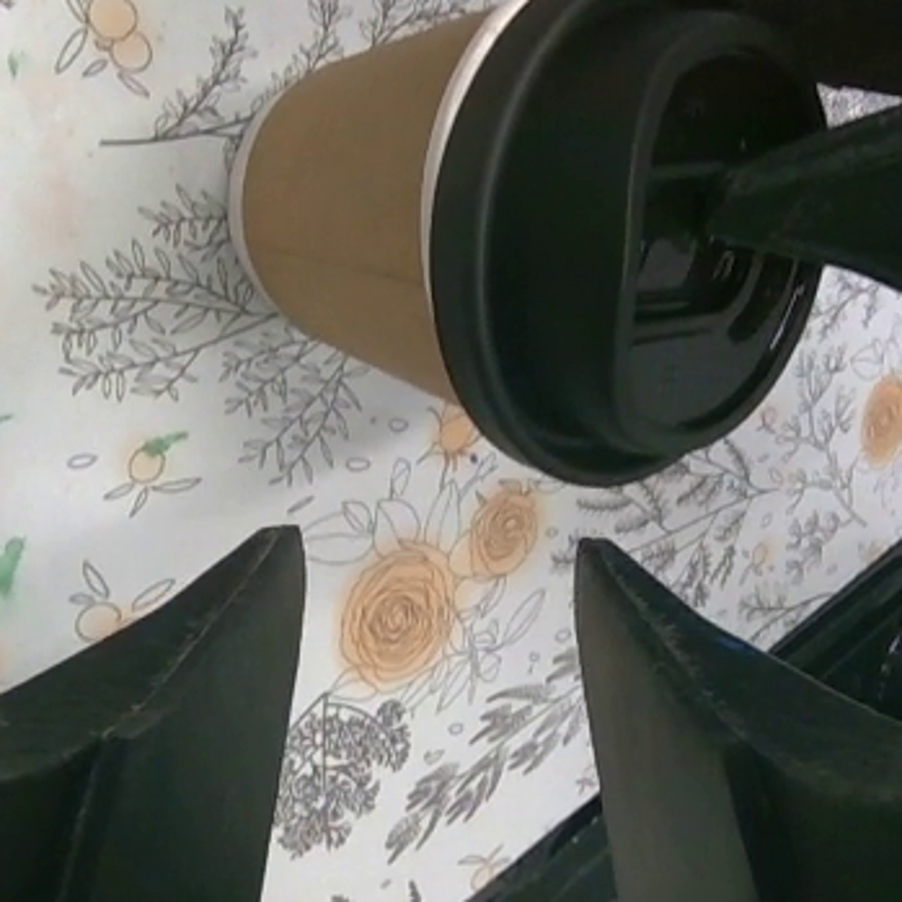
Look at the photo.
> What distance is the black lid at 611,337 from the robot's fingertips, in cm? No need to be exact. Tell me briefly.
The black lid at 611,337 is located 4 cm from the end effector's fingertips.
